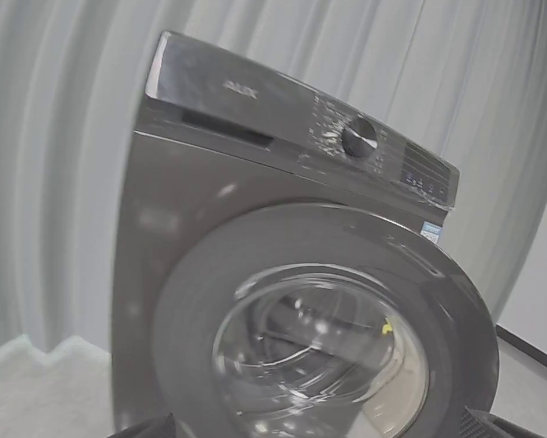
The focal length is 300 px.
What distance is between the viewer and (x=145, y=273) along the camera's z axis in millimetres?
393

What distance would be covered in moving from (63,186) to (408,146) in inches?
33.91

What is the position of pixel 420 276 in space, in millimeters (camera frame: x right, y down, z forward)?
(161, 60, 303)

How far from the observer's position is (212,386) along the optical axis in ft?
1.35

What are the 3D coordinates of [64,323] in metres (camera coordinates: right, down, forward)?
(-0.695, 0.314, 0.858)

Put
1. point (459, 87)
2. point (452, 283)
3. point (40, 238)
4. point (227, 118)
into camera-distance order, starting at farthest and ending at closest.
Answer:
point (459, 87)
point (40, 238)
point (227, 118)
point (452, 283)

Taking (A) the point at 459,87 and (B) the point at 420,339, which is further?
(A) the point at 459,87

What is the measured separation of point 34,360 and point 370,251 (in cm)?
105.2

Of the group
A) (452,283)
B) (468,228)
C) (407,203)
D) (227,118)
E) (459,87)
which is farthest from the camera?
(468,228)

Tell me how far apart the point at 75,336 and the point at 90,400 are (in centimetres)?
27.3

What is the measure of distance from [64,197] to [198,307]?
658mm

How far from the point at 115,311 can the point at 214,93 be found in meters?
0.31

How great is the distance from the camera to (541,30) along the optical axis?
134.3cm

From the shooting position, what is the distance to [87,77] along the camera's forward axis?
2.415 ft

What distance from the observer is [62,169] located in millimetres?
754

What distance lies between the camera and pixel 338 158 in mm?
440

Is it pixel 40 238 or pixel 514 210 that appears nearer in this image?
pixel 40 238

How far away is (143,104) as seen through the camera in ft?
1.12

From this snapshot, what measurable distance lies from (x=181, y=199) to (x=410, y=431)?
44.3cm

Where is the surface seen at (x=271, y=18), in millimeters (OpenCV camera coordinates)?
(-18, -632, 884)

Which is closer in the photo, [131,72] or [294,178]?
[294,178]

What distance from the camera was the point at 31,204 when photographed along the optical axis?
72.4 centimetres

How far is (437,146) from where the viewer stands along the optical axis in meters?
1.25
